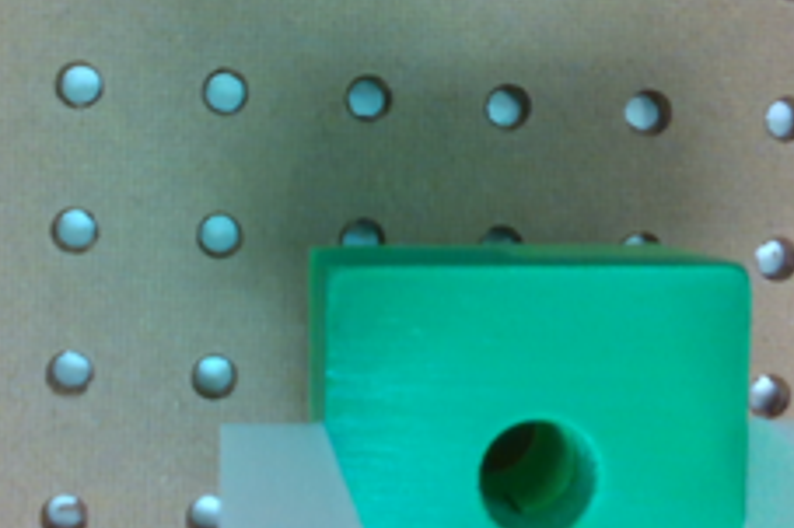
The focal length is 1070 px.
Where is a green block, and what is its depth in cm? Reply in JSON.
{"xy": [533, 407], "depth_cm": 14.7}
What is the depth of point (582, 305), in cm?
14.6
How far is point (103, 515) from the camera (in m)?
0.191
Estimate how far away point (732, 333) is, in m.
0.146
